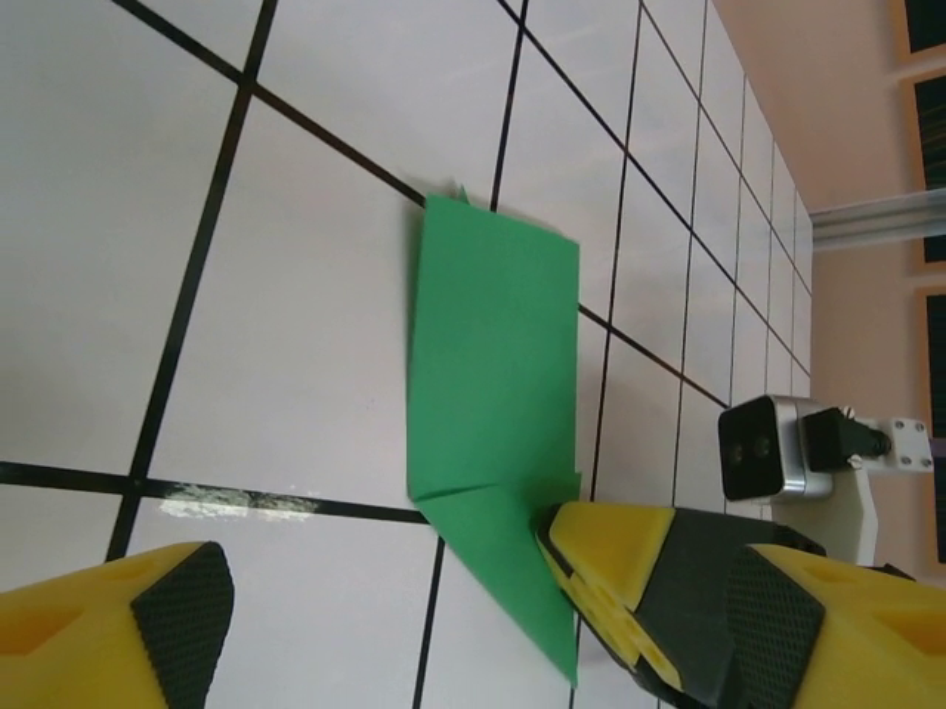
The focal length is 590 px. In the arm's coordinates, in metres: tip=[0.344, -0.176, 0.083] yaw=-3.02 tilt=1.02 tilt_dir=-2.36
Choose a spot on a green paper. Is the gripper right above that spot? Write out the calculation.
Green paper: pixel (494, 338)
Going straight down, the gripper lands at: (235, 518)
Gap right in the picture: about 0.098 m
Gap up in the picture: about 0.052 m
Picture right, in the arm's axes = (cos(yaw), sin(yaw)) = (cos(-3.02), sin(-3.02)) = (-0.993, -0.121)
Picture up, in the arm's axes = (-sin(yaw), cos(yaw)) = (0.121, -0.993)
Move = gap right * picture right + gap up * picture up = 0.098 * (-0.993, -0.121) + 0.052 * (0.121, -0.993) = (-0.091, -0.063) m
Goal = tip + move = (0.344, -0.176) + (-0.091, -0.063) = (0.253, -0.239) m
Length of the move = sqrt((-0.091)^2 + (-0.063)^2) = 0.111 m
Lined up (within 0.02 m)? 0.111 >= 0.02, so no
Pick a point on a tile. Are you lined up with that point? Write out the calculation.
Tile: pixel (107, 102)
Going straight down, the gripper lands at: (235, 518)
Gap right in the picture: about -0.033 m
Gap up in the picture: about 0.090 m
Picture right, in the arm's axes = (cos(yaw), sin(yaw)) = (cos(-3.02), sin(-3.02)) = (-0.993, -0.121)
Picture up, in the arm's axes = (-sin(yaw), cos(yaw)) = (0.121, -0.993)
Move = gap right * picture right + gap up * picture up = -0.033 * (-0.993, -0.121) + 0.090 * (0.121, -0.993) = (0.044, -0.085) m
Goal = tip + move = (0.344, -0.176) + (0.044, -0.085) = (0.388, -0.261) m
Length of the move = sqrt(0.044^2 + (-0.085)^2) = 0.096 m
Lined up (within 0.02 m)? 0.096 >= 0.02, so no
